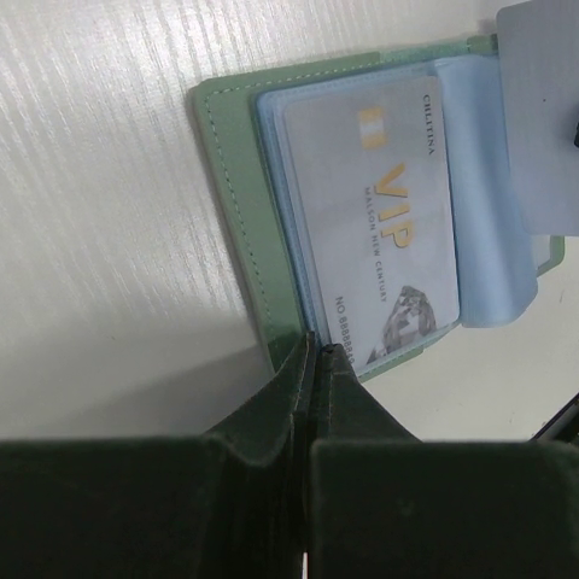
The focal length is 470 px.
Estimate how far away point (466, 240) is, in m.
0.173
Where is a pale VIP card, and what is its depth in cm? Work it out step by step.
Position in the image: (368, 144)
Opposite edges: (360, 88), (388, 353)
Apparent size = √((388 - 360)² + (353 - 88)²) = 266 px
Physical size ≈ 8.5 cm
Distance from the camera = focal length × physical size / apparent size = 470 × 8.5 / 266 = 15.0 cm
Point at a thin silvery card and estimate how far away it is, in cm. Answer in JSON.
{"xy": [568, 51], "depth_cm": 15.3}
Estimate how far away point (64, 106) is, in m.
0.103
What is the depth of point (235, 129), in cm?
12.2
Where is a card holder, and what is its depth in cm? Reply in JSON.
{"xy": [496, 250], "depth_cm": 17.6}
